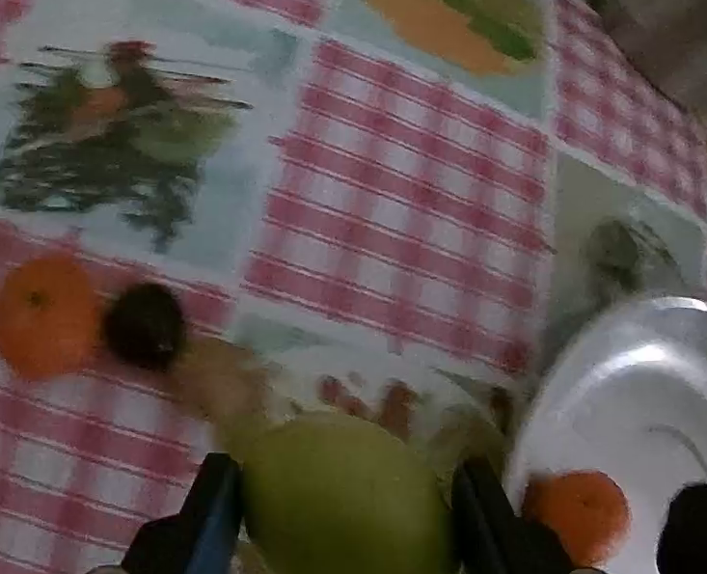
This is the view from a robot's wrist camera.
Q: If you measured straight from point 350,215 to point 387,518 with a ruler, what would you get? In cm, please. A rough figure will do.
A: Roughly 15 cm.
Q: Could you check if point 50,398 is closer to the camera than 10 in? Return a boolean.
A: True
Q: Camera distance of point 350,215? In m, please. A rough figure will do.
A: Roughly 0.23 m.
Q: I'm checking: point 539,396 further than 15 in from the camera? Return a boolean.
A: False
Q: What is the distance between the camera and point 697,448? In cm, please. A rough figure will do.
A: Roughly 26 cm.
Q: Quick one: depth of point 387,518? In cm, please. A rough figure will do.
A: Roughly 10 cm.
